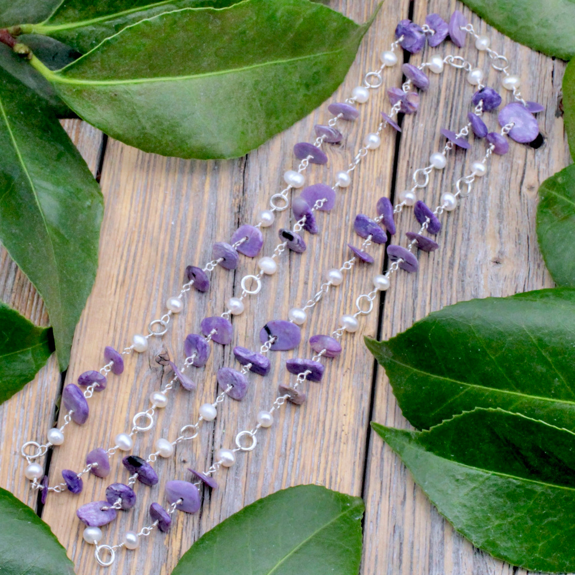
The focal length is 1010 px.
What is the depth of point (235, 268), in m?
0.38
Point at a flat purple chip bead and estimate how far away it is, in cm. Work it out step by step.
Pixel: (75, 403)
Opposite edges: (67, 384), (84, 422)
Span in the image = √((84 − 67)² + (422 − 384)²) = 42 px
Physical span ≈ 1.5 cm
Depth = focal length × physical span ÷ span in the image = 1010 × 1.5 ÷ 42 = 36.1 cm
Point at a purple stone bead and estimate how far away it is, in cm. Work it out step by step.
Pixel: (281, 334)
Opposite edges: (260, 331), (300, 338)
Span in the image = √((300 − 260)² + (338 − 331)²) = 41 px
Physical span ≈ 1.5 cm
Depth = focal length × physical span ÷ span in the image = 1010 × 1.5 ÷ 41 = 37.0 cm
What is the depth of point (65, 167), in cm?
35.8
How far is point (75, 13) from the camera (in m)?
0.35
